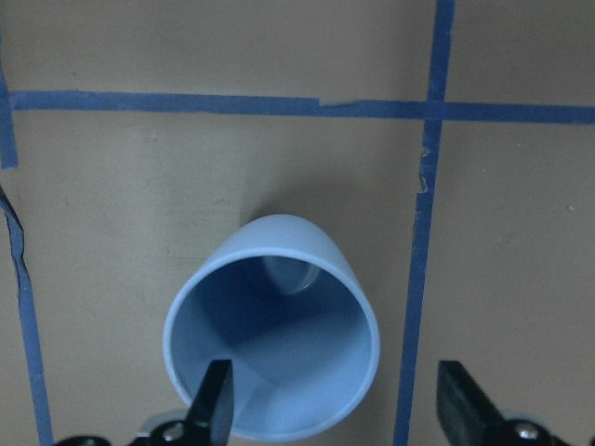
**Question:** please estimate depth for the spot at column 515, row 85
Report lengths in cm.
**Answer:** 23.5 centimeters

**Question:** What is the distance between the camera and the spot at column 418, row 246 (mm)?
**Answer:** 259 millimeters

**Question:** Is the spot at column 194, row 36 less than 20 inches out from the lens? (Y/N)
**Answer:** Y

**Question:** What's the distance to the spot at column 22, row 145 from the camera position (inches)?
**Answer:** 9.5 inches

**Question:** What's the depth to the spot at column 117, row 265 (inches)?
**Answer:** 10.3 inches

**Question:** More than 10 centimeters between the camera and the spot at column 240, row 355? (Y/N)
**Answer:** Y

